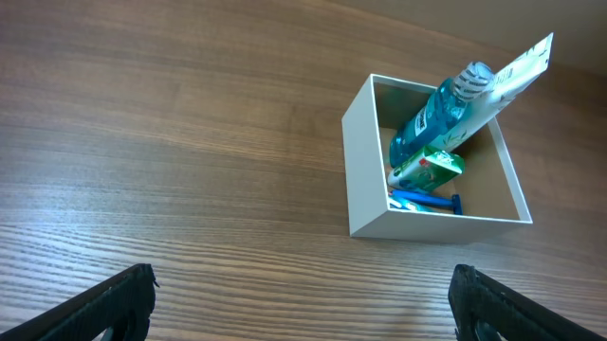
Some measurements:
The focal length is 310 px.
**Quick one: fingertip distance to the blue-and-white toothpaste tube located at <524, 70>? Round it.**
0.36 meters from the fingertips.

